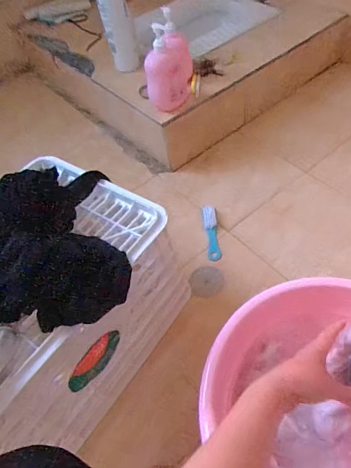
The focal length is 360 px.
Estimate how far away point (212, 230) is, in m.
0.858
